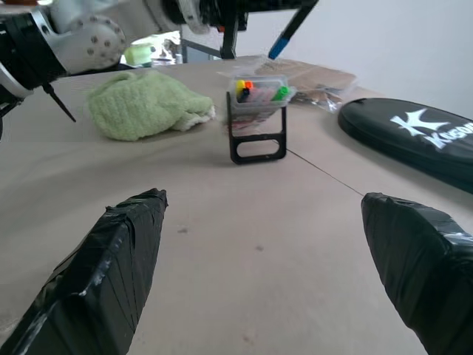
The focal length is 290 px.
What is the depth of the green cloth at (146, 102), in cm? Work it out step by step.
Physical size ≈ 15.0 cm
Endpoints: (91, 114), (194, 92)
Size in pixels = sqrt((194 - 91)^2 + (114 - 92)^2) = 105 px
Depth = focal length * physical size / size in pixels = 290 * 15.0 / 105 = 41.4 cm
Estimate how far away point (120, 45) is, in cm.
25.8
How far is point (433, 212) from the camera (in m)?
0.073
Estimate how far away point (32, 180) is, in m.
0.314
